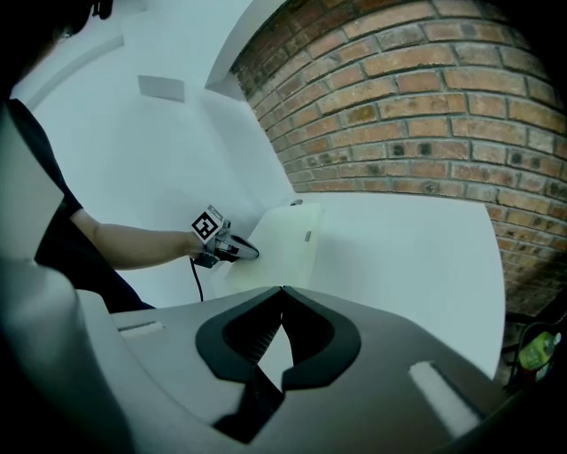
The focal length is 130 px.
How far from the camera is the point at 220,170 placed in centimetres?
62.0

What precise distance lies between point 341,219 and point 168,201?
2.405 ft

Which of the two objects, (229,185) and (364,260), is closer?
(364,260)

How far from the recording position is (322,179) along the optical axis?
0.558m

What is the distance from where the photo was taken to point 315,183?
0.594m

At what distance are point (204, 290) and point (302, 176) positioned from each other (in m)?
0.726

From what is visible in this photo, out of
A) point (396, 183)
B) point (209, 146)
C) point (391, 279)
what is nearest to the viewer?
point (391, 279)

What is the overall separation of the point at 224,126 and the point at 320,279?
0.668 meters

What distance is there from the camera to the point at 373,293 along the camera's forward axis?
22.9cm

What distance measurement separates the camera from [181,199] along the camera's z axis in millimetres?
535

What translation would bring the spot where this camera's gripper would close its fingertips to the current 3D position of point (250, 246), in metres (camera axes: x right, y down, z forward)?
(-0.092, 0.014, 0.270)

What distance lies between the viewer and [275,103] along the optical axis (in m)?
0.420

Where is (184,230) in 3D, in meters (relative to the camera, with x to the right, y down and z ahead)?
(-0.487, 0.031, 0.564)

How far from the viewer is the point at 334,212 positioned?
18.42 inches

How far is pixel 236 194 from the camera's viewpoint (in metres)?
0.692

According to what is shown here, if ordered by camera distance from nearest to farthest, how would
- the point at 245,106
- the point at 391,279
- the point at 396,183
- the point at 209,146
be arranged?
the point at 391,279, the point at 396,183, the point at 245,106, the point at 209,146

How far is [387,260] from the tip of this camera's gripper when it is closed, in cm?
28.6

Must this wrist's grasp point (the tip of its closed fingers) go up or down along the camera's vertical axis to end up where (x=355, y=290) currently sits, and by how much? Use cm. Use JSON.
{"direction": "down", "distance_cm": 9.4}

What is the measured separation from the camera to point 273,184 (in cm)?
66.2

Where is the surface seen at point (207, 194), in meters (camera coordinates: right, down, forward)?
(-0.385, -0.146, 0.609)

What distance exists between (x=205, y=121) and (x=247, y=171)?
0.292 m

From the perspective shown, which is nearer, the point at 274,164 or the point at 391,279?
the point at 391,279

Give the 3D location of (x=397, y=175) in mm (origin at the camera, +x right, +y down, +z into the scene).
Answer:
(358, -154, 335)

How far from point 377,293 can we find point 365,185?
0.373 m

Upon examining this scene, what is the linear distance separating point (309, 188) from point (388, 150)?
1.264ft

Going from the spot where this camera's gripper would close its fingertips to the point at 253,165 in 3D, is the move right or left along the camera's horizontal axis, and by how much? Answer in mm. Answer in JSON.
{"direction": "left", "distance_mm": 135}

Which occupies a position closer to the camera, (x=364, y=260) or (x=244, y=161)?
(x=364, y=260)
